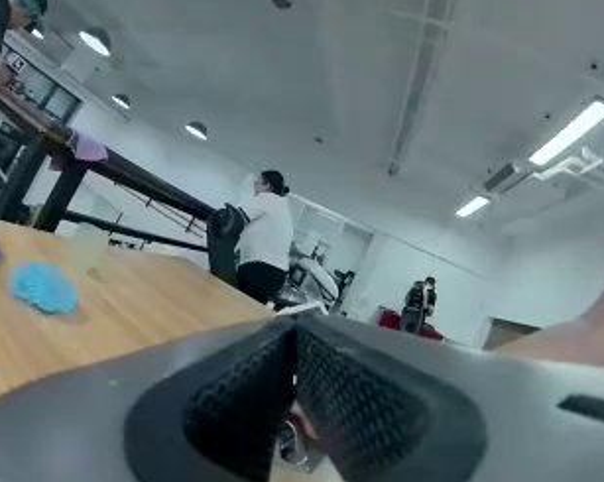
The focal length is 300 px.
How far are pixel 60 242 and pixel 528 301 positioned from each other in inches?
223.96

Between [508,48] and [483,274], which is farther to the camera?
[483,274]

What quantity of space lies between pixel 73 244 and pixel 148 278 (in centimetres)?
29.9

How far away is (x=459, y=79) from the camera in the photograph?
2.692 m

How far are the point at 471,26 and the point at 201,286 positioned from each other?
2946 millimetres

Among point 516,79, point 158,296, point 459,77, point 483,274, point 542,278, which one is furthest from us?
point 483,274

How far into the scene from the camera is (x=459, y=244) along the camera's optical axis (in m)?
5.555

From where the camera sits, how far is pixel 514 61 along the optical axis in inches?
83.45

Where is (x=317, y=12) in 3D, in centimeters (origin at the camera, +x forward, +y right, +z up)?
(259.2, 20.2, 246.7)

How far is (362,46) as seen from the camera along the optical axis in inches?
111.61

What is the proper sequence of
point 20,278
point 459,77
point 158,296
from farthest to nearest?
point 459,77
point 158,296
point 20,278

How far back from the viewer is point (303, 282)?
7.610 feet

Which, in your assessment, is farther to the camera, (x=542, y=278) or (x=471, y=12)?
(x=542, y=278)

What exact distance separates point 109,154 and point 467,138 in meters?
4.159

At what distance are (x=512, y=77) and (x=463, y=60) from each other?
1.764 ft

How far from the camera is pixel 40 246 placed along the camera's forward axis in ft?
1.785

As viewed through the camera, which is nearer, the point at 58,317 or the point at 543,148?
the point at 58,317

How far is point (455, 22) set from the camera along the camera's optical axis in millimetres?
2036

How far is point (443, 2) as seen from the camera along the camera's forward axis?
187.6 centimetres

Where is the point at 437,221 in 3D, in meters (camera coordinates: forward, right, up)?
(5.628, 2.692, 0.314)

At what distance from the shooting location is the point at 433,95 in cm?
311.9

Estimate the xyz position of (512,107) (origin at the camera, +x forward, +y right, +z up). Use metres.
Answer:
(2.659, 2.374, 1.359)

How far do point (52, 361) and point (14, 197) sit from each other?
59.4 centimetres
